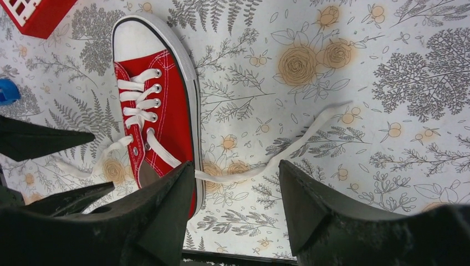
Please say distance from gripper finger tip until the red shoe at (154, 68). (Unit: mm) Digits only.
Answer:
163
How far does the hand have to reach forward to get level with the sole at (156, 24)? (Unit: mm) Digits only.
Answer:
172
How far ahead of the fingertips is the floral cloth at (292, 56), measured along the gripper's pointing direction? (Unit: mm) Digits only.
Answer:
149
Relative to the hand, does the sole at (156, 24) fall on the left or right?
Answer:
left
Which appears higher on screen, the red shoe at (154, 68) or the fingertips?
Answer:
The red shoe at (154, 68).
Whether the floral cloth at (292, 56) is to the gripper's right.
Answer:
Yes.
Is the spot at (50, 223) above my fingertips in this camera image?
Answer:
No.
